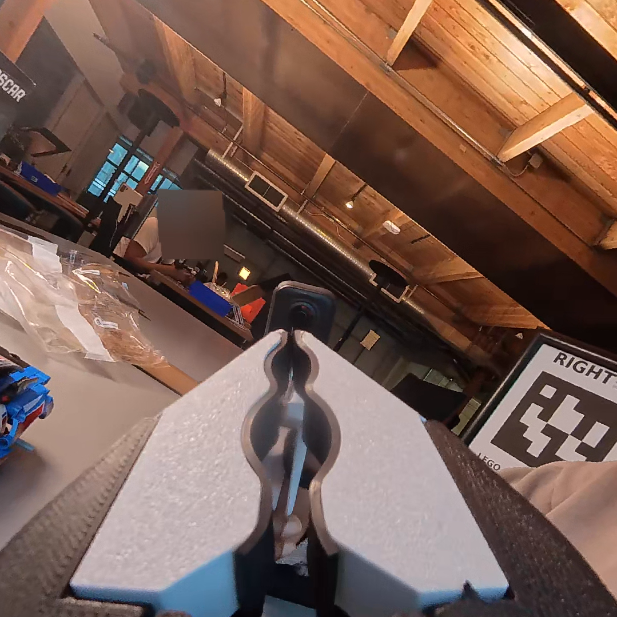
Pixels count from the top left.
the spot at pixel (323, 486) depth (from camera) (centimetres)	7.6
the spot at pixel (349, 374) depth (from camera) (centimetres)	11.0
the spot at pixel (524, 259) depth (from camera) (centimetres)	434.0
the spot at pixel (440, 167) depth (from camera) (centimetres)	422.3
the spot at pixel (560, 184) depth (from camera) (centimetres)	433.6
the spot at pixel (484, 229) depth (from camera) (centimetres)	429.0
